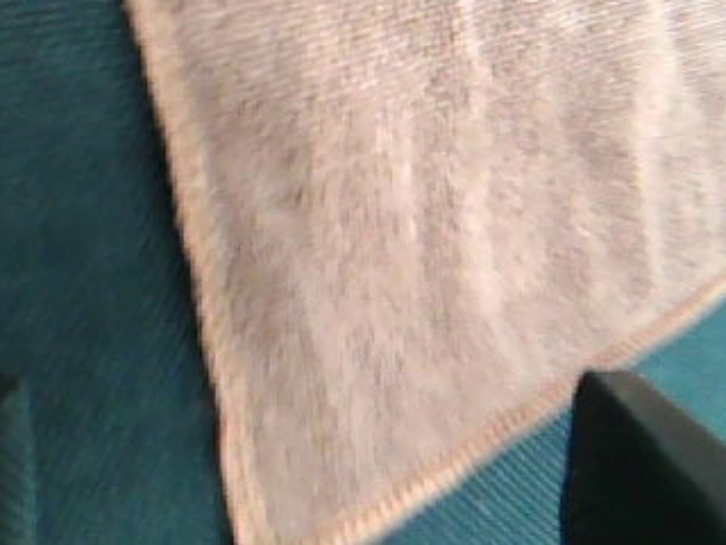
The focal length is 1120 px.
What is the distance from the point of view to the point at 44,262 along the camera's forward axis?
0.136 meters

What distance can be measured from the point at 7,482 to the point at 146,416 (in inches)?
1.59

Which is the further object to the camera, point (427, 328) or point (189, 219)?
point (427, 328)

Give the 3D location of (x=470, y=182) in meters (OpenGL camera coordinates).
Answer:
(0.019, 0.015, -0.193)

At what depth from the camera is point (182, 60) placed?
0.481 feet

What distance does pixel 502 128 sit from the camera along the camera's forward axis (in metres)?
0.198

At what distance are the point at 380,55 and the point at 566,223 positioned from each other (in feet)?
0.197

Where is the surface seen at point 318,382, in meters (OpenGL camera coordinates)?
(-0.007, -0.017, -0.173)

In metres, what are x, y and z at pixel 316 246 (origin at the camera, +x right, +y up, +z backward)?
(-0.007, 0.004, -0.169)

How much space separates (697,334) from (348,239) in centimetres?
11.4

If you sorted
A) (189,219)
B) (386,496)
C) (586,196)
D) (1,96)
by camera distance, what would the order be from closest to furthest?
(1,96) → (189,219) → (386,496) → (586,196)

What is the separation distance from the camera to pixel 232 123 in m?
0.154

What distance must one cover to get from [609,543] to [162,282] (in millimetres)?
67

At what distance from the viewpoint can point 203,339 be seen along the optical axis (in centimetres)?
15.6

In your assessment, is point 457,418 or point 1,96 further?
point 457,418

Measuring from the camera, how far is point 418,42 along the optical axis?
0.179 m

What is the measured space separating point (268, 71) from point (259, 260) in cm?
2.7

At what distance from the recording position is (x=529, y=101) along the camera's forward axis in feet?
0.663

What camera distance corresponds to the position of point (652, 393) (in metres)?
0.116

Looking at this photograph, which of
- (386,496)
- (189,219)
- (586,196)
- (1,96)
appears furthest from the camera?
(586,196)

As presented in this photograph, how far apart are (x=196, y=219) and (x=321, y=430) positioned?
0.137ft

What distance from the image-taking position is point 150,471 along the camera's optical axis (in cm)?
15.2
